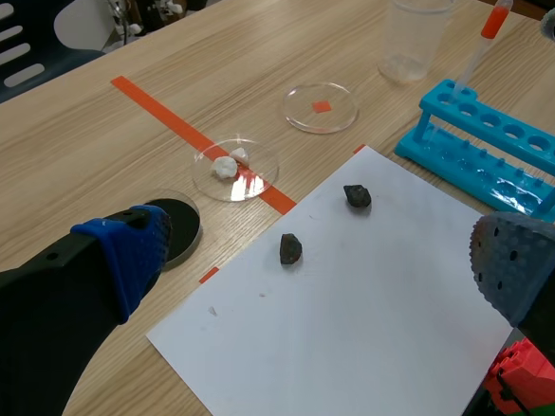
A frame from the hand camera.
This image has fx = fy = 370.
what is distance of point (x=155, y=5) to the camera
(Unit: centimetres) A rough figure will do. 189 centimetres
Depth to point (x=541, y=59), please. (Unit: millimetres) 522 millimetres
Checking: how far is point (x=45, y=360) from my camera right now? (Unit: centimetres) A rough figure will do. 7 centimetres
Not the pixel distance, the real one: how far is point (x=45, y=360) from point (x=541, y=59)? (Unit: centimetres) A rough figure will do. 66 centimetres
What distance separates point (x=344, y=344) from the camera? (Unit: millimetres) 285 millimetres
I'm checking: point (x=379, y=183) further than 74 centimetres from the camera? no
